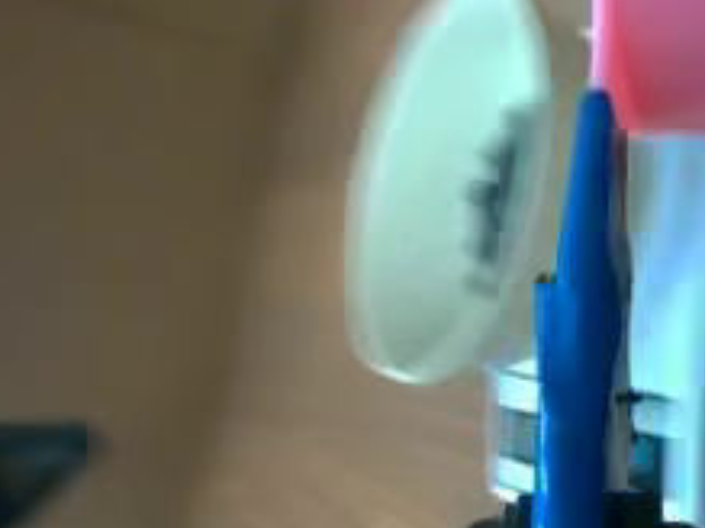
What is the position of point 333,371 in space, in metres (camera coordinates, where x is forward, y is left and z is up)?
(0.844, 0.010, -0.083)

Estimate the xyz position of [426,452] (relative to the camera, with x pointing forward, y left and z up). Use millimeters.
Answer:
(652, -48, -114)

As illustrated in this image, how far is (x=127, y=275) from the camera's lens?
1.163 metres

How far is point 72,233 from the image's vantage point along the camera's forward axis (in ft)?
3.756

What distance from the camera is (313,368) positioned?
2.919 feet

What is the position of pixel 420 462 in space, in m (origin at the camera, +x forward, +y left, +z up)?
(0.655, -0.044, -0.120)

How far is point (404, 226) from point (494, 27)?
0.347 ft

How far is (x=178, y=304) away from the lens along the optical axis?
1179mm

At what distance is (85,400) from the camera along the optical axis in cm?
115.4

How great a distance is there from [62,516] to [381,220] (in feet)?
2.499

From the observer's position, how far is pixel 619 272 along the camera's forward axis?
90 mm

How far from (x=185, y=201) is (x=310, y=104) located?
0.668 feet

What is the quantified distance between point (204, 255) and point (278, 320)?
205mm

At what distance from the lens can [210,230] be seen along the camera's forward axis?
3.899 ft

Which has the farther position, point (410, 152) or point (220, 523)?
point (220, 523)

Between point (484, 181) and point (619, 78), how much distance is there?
0.399 metres

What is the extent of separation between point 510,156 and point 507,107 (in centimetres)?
2.3

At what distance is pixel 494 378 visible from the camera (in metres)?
0.580

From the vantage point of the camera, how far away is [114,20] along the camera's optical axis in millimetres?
1148
